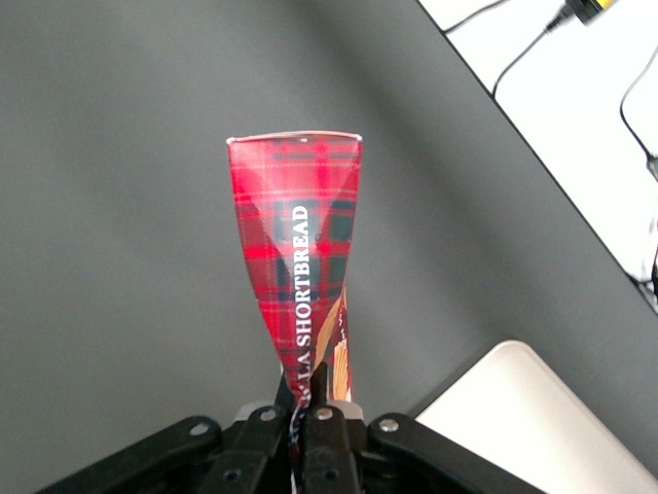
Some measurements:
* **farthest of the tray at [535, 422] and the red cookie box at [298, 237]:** tray
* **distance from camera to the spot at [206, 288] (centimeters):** 54.8
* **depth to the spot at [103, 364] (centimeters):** 55.8
